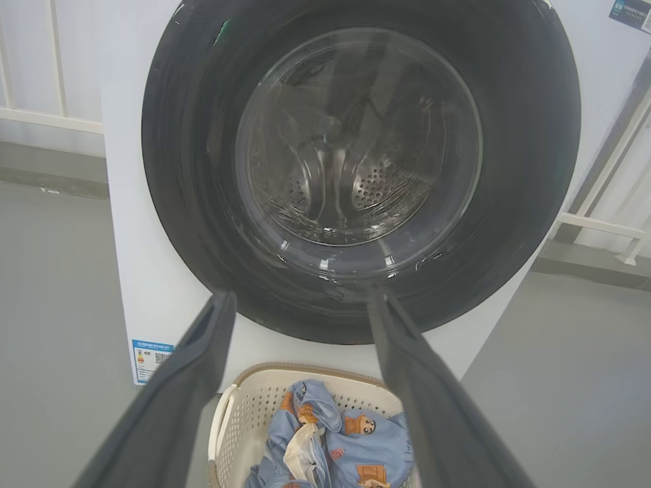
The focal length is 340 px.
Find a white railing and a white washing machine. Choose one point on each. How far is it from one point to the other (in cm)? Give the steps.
White railing: at (2, 113), depth ≈ 105.9 cm
White washing machine: at (149, 285), depth ≈ 47.3 cm
Offset in the image plane ≈ 90.5 cm
Depth offset = 105.9 - 47.3 = 58.6 cm
Total distance = √(offset in the image plane² + depth offset²) = √(90.5² + 58.6²) = 107.8 cm
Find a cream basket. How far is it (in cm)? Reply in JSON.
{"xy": [246, 413], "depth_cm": 52.3}
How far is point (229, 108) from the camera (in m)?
0.363
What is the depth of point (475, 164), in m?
0.395
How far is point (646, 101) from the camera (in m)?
1.054
